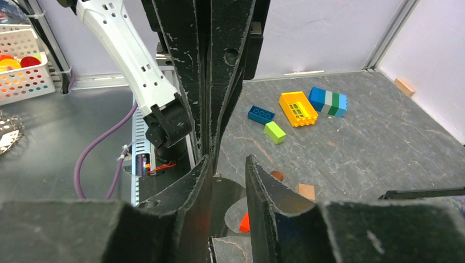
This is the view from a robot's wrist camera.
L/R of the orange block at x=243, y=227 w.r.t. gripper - Right
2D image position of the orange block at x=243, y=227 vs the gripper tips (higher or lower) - Lower
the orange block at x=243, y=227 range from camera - 0.42 meters
